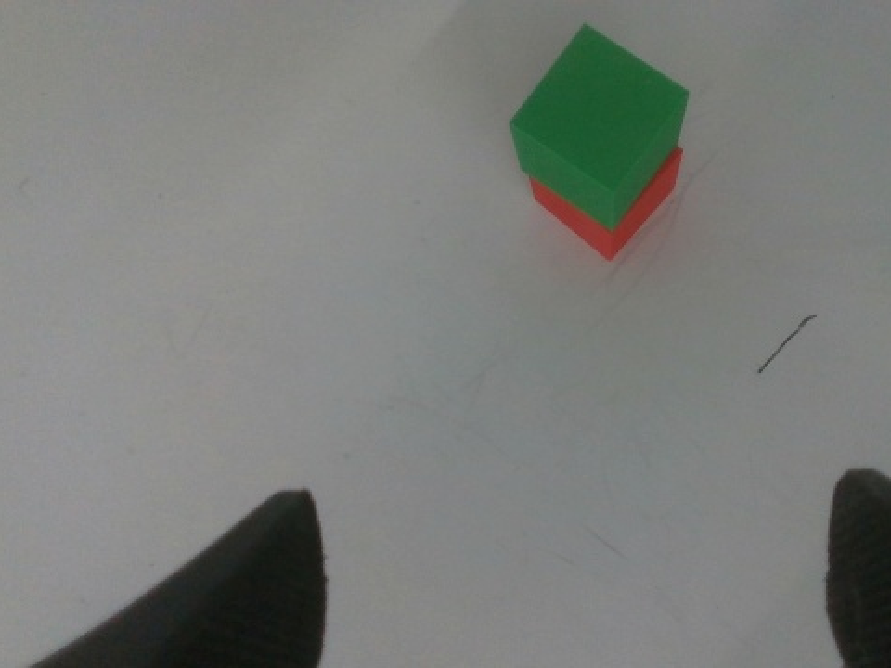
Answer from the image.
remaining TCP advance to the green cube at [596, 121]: 8.6 in
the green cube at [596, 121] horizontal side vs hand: Right
